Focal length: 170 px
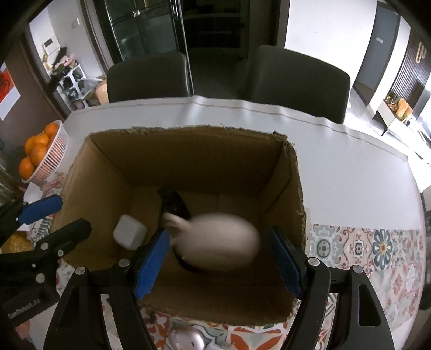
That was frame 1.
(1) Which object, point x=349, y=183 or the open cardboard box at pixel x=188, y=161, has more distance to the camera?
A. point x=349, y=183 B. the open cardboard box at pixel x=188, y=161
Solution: A
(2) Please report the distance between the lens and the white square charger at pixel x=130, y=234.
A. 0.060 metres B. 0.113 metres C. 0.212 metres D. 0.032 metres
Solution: C
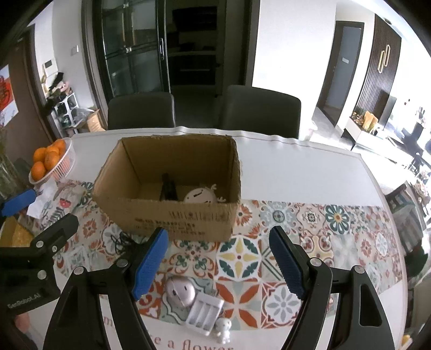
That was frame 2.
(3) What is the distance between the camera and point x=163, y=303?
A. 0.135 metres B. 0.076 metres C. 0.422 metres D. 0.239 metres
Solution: D
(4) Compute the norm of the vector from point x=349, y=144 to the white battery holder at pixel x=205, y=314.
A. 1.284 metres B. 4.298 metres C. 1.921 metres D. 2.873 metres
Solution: D
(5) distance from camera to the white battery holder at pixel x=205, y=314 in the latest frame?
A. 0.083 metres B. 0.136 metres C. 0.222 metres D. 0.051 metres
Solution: C
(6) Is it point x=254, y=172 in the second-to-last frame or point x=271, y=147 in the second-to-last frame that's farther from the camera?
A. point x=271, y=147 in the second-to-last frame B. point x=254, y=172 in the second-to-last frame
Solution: B
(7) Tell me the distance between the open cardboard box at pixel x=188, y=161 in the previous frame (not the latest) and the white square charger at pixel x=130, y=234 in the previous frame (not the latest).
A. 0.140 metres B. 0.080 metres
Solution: A
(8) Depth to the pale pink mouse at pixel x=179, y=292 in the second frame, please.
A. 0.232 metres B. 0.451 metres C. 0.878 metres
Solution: A
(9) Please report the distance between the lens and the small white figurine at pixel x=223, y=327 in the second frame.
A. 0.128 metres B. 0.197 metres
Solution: B
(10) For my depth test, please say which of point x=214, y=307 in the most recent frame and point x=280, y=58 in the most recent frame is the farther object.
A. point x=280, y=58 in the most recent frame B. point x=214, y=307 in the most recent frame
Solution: A
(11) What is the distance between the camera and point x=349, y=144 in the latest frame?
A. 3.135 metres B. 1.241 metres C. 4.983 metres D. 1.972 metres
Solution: D
